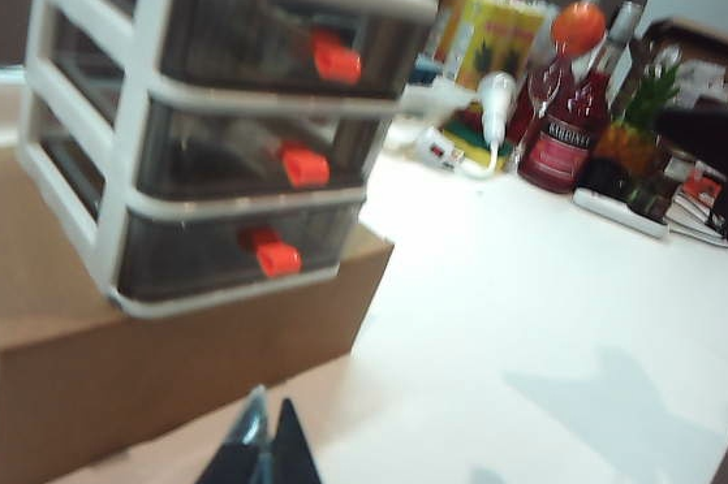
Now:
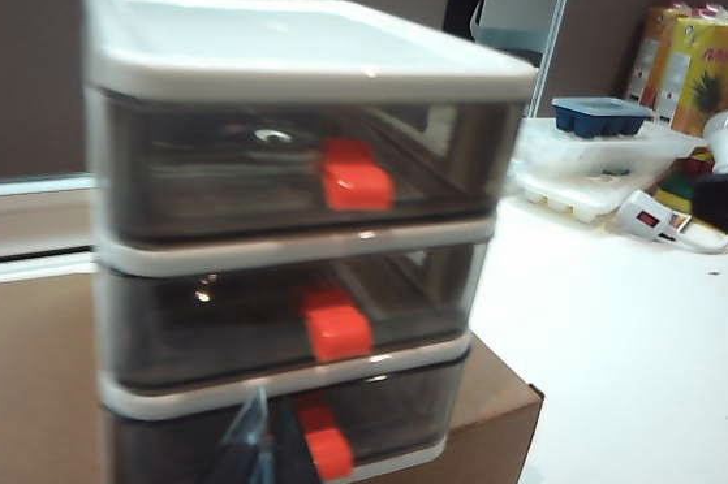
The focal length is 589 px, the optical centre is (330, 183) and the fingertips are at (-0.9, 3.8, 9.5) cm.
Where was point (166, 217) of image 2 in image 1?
[205, 65]
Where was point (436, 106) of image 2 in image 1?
[363, 17]
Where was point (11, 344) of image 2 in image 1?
out of view
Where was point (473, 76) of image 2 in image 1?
out of view
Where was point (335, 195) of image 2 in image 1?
[321, 65]
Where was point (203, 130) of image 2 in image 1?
[233, 5]
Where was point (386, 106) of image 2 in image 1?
[334, 11]
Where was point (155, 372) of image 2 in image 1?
[172, 187]
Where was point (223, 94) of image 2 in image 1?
out of view
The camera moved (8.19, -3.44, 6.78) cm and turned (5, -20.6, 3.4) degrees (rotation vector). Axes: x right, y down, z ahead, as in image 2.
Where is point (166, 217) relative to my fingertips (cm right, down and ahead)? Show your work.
Match in image 1: (205, 65)
Lens distortion: small
Without the rotation = (205, 65) rotated by (-5, 20.6, -3.4) degrees = (414, 120)
Disparity in x = 414 - 166 = 248 px
Pixels from centre = 414 - 330 = 84 px
Depth = (focal length * move right - pixels from centre * move ahead) / disparity = (589 * 8.19 - 84 * 6.78) / 248 = (4823.91 - 569.52) / 248 = 4254.39 / 248 = 17.2 cm
Right of the camera = (x - centre x) * depth / focal length = (166 - 330) * 17.2 / 589 = -4.8 cm
Down from the camera = (y - centre y) * depth / focal length = (217 - 183) * 17.2 / 589 = 1.0 cm
From the fingertips = (right, down, depth) - fingertips = (-4.8, 1.0, 17.2) - (-0.9, 3.8, 9.5) = (-3.9, -2.8, 7.7) cm
Between the fingers? no
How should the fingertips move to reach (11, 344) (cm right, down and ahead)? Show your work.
Match in image 1: out of view, so can't triangulate
Estimated depth ~ 28.7 cm
Right of the camera ~ -15.4 cm
Down from the camera ~ 7.7 cm
From the fingertips = (right, down, depth) - fingertips = (-15.4, 7.7, 28.7) - (-0.9, 3.8, 9.5) = (-14.5, 3.9, 19.2) cm
Between the fingers? no
